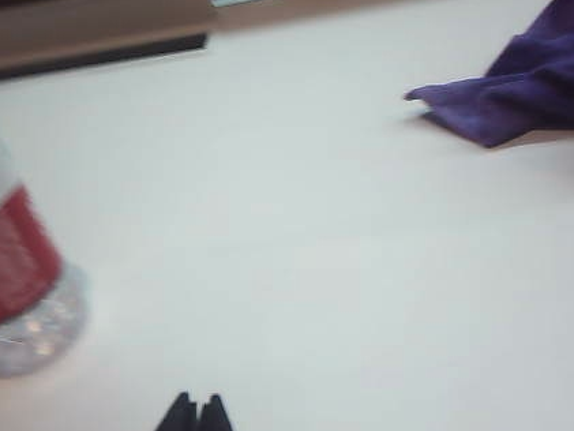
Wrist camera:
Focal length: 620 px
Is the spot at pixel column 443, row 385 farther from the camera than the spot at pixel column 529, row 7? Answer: No.
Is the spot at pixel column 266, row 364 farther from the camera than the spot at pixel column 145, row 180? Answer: No.
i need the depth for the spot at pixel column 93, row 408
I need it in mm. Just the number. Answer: 289
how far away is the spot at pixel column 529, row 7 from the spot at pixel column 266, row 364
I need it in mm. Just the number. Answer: 443
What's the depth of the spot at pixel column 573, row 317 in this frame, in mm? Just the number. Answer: 279
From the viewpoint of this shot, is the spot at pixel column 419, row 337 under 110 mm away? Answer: No.
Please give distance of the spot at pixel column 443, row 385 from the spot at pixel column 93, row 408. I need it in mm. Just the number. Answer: 157
